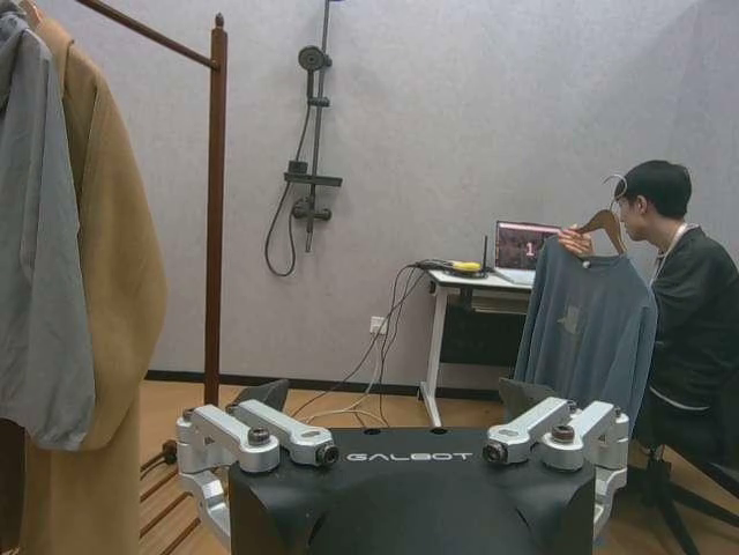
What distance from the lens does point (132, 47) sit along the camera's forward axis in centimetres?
208.6

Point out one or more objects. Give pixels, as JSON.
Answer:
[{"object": "wooden hanger", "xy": [599, 226]}]

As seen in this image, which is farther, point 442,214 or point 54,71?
point 442,214

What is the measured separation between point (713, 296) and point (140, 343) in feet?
4.904

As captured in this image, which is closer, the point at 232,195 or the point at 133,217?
the point at 133,217

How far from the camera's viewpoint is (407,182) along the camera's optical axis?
2.279 meters

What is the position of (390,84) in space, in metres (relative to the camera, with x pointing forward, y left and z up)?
(2.189, -0.092, 0.959)

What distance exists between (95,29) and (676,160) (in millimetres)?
2843

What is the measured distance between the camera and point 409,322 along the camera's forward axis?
7.880 feet

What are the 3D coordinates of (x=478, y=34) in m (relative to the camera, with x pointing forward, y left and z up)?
(2.175, -0.513, 1.200)

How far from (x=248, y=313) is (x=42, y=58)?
175.8 centimetres

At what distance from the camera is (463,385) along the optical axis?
2495 mm

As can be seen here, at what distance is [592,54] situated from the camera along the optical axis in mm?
2228

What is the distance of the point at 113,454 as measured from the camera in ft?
2.746

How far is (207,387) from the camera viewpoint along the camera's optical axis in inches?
61.29

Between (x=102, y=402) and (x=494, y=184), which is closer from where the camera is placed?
(x=102, y=402)

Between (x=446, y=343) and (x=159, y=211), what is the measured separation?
1.539 metres

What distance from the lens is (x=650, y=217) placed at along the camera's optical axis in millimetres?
1470
